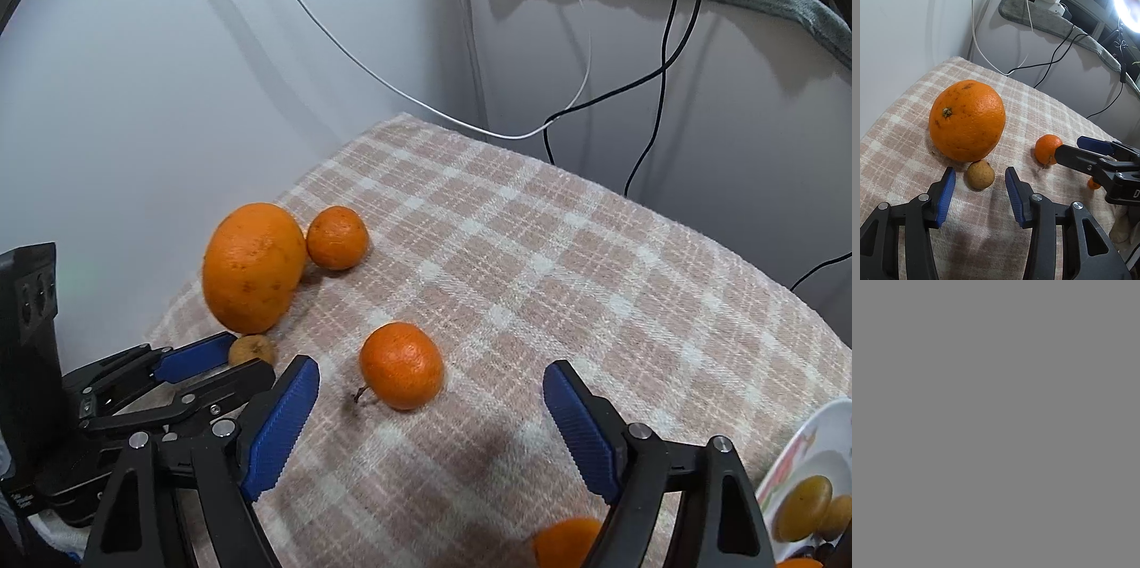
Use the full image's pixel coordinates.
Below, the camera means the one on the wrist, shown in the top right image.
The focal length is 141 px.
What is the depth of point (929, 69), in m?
0.221
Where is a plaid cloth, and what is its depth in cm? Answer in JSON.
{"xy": [1040, 110], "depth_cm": 23.2}
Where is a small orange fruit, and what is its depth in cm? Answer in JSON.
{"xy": [1093, 184], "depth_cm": 14.8}
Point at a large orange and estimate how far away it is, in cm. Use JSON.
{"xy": [967, 121], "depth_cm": 9.8}
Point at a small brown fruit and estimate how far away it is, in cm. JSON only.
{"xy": [980, 174], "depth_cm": 11.1}
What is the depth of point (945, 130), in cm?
10.3
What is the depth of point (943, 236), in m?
0.086
